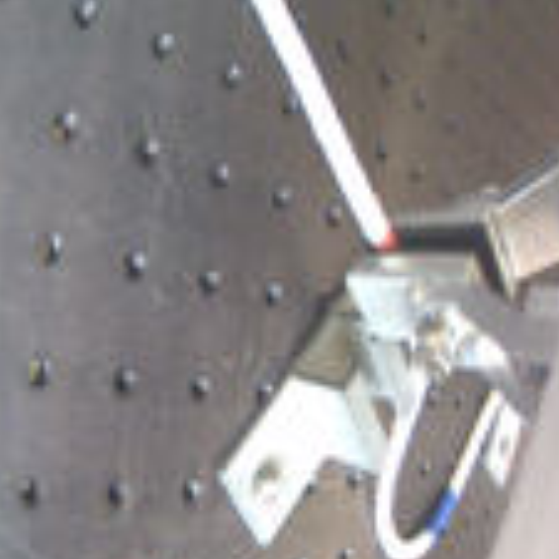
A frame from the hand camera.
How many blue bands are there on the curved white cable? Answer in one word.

One

I want to know how far the bracket at <324, 418> is from the camera. Round it.

0.17 m

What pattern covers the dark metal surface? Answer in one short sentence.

It is covered with a regular grid of small holes.

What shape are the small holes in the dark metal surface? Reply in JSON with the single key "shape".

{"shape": "round"}

